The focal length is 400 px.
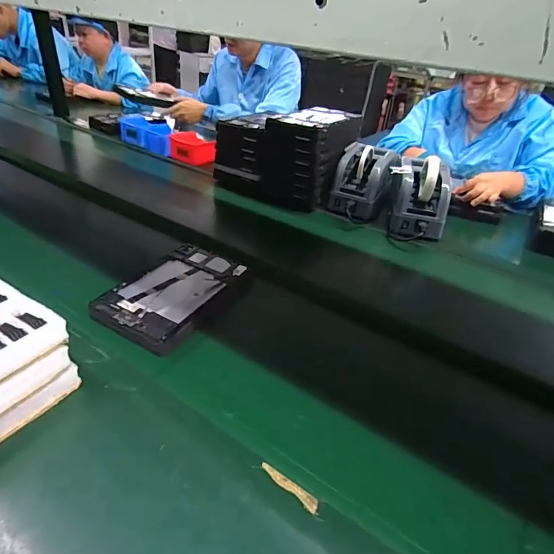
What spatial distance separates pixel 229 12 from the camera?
0.755 feet

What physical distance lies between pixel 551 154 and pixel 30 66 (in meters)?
2.299

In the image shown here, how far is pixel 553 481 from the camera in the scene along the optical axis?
573 millimetres

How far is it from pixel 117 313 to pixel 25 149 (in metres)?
2.169

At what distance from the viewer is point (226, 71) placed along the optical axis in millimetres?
1619

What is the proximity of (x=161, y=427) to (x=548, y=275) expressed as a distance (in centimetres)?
90.1

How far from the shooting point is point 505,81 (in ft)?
3.590

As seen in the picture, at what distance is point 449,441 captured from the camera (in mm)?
663

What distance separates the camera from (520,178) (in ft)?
3.490

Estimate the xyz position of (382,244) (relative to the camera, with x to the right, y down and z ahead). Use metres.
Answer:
(0.250, -0.078, 0.959)

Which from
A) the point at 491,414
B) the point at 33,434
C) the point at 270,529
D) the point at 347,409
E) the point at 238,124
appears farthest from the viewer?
the point at 238,124

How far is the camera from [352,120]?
1.034 meters

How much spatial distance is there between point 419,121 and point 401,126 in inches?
2.48

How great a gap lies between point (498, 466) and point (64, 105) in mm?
1672

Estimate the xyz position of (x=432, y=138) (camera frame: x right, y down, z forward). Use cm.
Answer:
(48.4, -43.1, 125.6)

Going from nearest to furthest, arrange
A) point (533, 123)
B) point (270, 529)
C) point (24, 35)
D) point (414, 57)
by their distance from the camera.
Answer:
1. point (414, 57)
2. point (270, 529)
3. point (533, 123)
4. point (24, 35)

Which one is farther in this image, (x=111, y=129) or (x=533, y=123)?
(x=111, y=129)

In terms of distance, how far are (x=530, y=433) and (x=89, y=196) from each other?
1.133 meters

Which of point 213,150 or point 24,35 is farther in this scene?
point 24,35

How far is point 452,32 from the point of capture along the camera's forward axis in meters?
0.177

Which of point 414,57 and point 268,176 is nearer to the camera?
point 414,57

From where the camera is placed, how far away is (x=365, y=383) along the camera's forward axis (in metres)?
0.749

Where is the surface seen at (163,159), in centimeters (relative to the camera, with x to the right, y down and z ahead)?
(-36.0, -37.1, 125.8)
